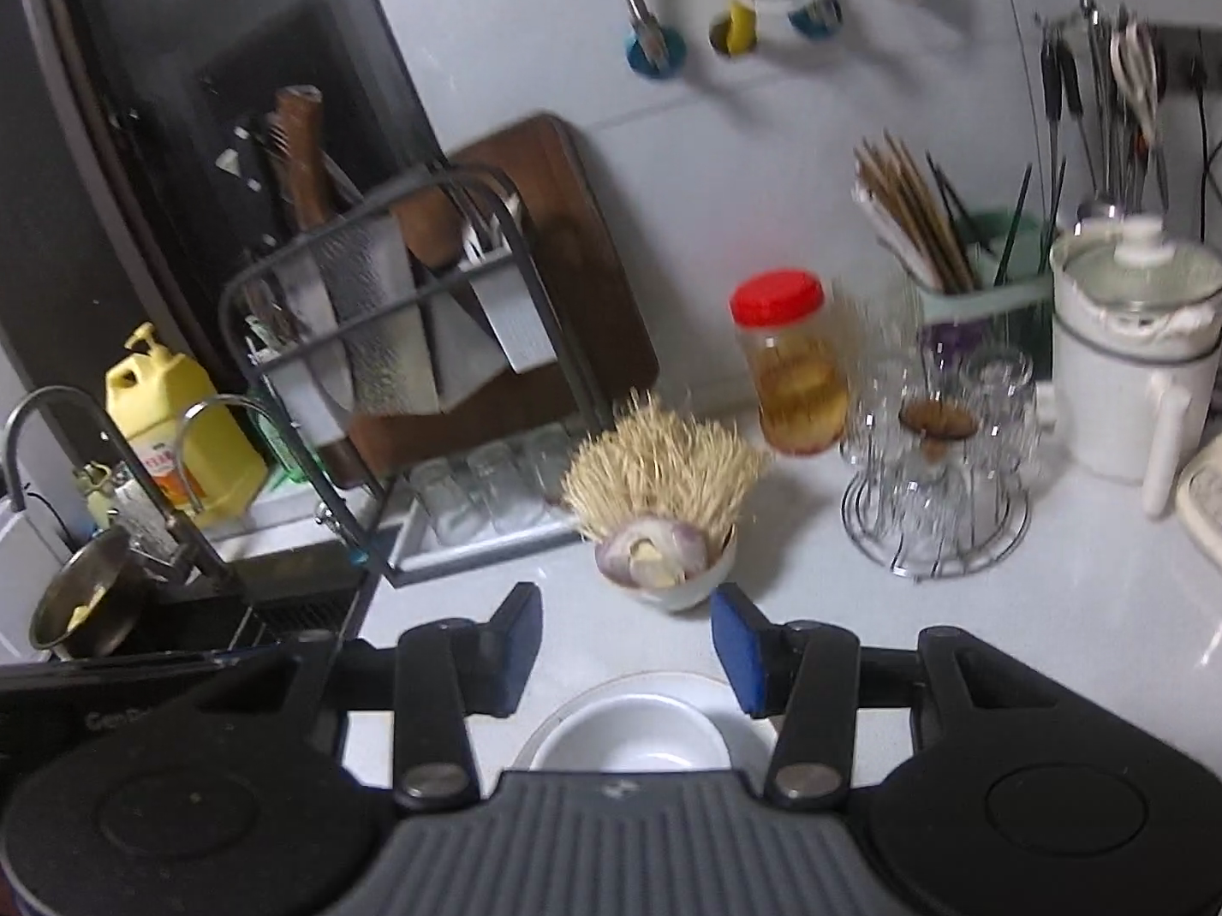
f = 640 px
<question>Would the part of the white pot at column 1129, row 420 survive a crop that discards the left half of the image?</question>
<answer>yes</answer>
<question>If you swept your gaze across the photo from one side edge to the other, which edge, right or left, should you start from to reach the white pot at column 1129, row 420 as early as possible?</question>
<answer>right</answer>
